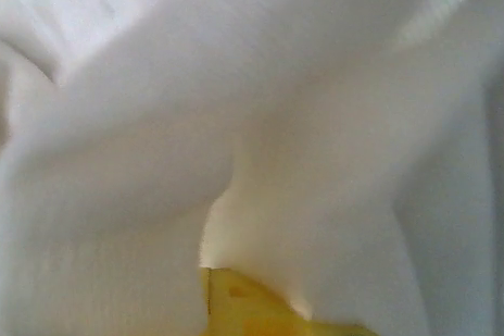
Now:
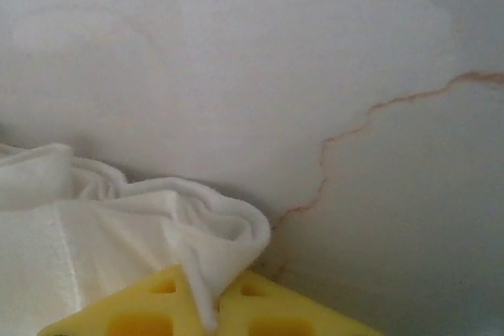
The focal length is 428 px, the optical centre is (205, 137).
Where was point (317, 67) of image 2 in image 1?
out of view
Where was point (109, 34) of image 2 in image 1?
out of view
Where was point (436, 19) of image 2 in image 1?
out of view
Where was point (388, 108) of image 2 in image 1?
out of view
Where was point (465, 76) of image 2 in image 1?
out of view
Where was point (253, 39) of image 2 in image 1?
out of view
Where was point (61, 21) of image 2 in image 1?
out of view
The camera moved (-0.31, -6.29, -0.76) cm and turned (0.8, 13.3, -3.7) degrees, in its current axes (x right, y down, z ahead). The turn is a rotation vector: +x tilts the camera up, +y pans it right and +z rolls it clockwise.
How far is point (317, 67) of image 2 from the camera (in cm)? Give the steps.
In image 1: out of view, so can't triangulate
Depth ≈ 7.2 cm
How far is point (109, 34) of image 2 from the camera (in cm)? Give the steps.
In image 1: out of view, so can't triangulate
Depth ≈ 9.6 cm
